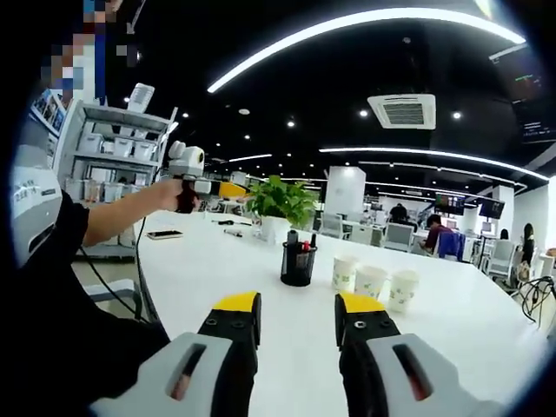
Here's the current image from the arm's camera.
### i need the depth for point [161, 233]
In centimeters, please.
Around 63.5 cm.

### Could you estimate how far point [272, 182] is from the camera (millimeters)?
Around 862 mm.

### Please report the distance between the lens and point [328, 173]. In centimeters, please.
Around 515.0 cm.

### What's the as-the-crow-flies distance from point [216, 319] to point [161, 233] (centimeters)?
Around 76.9 cm.

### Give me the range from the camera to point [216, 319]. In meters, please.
Around 0.071 m.

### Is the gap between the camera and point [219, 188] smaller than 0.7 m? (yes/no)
Yes.

